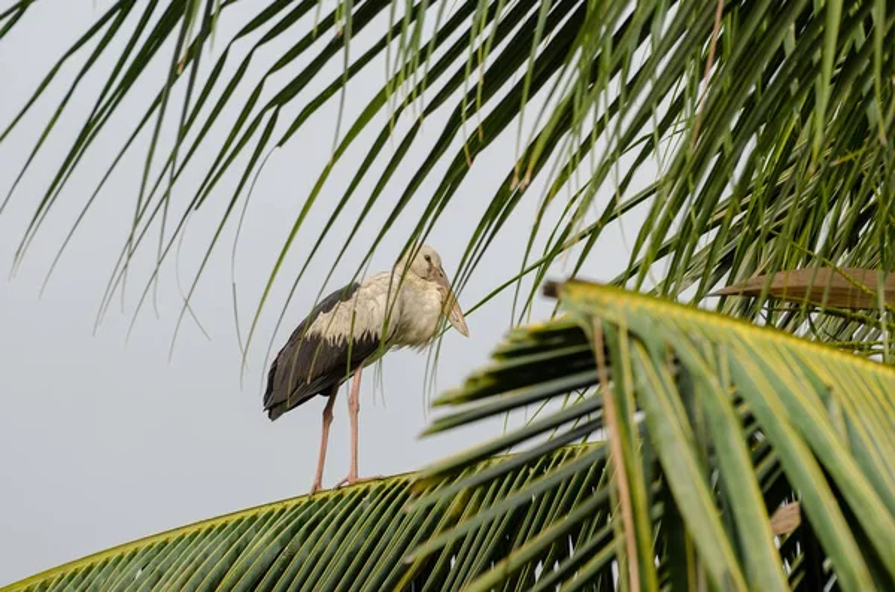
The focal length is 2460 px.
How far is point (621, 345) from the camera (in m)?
2.09
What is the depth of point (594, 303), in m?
2.10
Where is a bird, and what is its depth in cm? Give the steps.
Location: (360, 340)
Edge pixels: (276, 418), (440, 260)
Span in the image = √((440 − 276)² + (418 − 260)²) = 228 px
Actual span ≈ 45.0 cm
Depth = focal length × actual span ÷ span in the image = 2460 × 45.0 ÷ 228 = 485.5 cm
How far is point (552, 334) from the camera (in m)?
2.14
